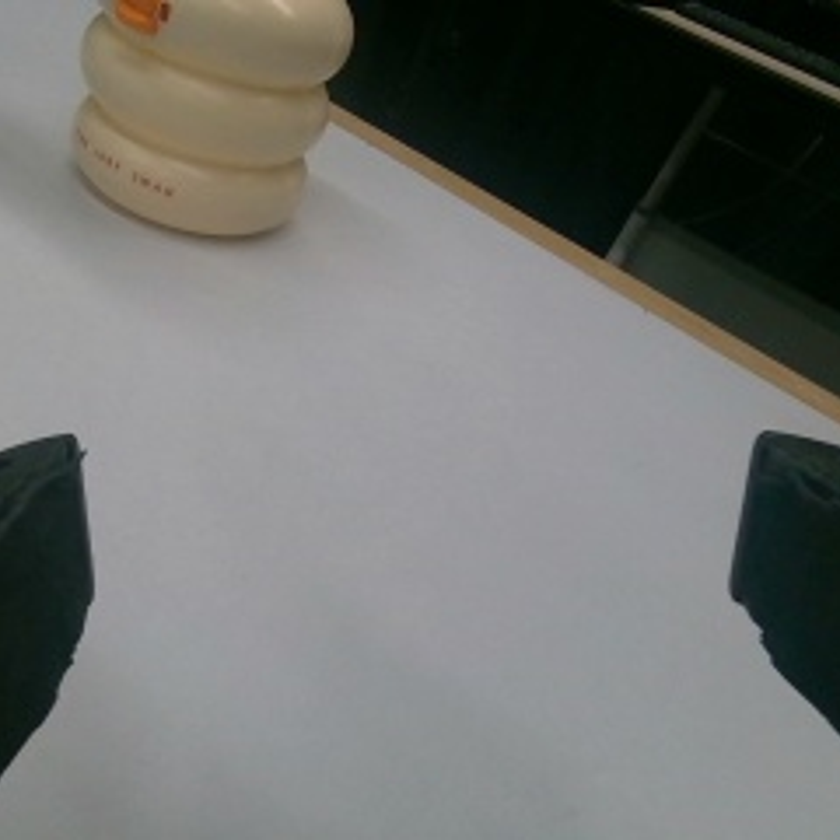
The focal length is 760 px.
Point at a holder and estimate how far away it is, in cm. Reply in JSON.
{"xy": [201, 120], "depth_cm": 28.6}
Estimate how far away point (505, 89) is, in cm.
161.1
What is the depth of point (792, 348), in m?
1.634
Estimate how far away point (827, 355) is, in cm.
160.0
